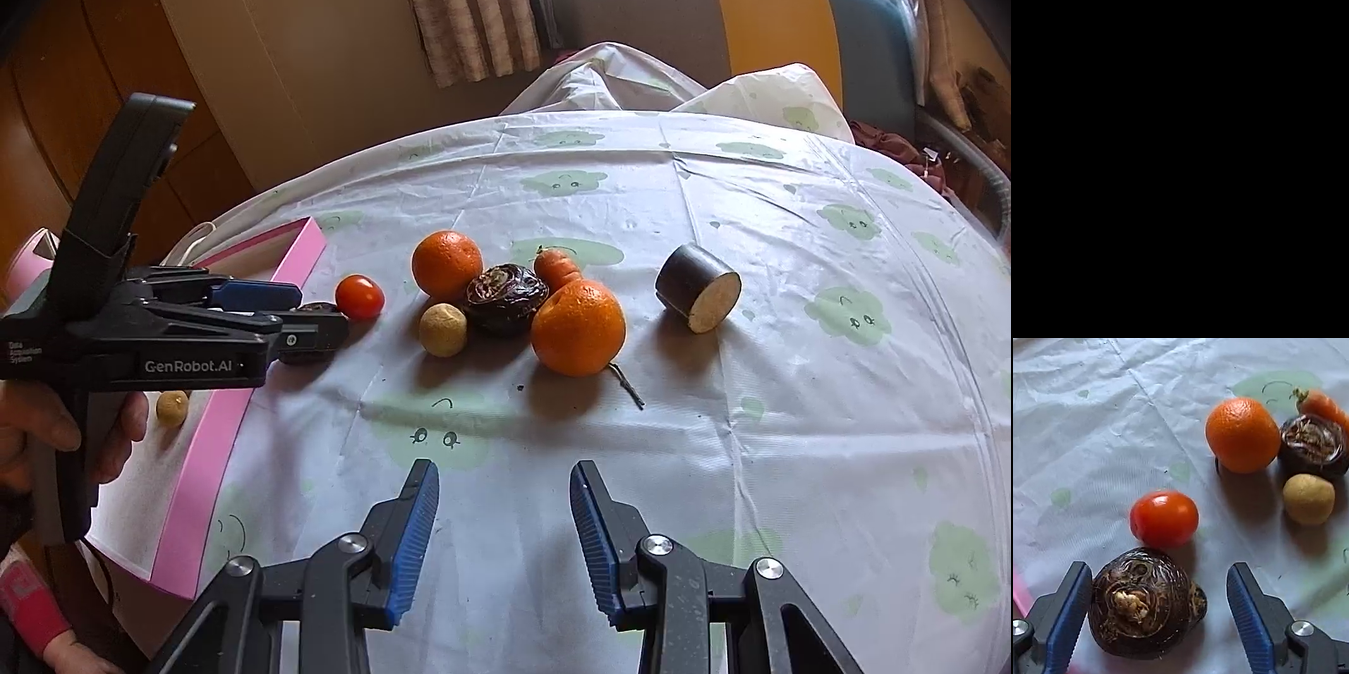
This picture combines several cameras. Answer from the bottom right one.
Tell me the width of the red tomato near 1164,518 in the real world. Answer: Close to 0.030 metres.
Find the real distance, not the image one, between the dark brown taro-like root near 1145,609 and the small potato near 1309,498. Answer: Looks like 0.087 metres.
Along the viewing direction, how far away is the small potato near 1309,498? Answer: The camera is 0.129 metres from the small potato near 1309,498.
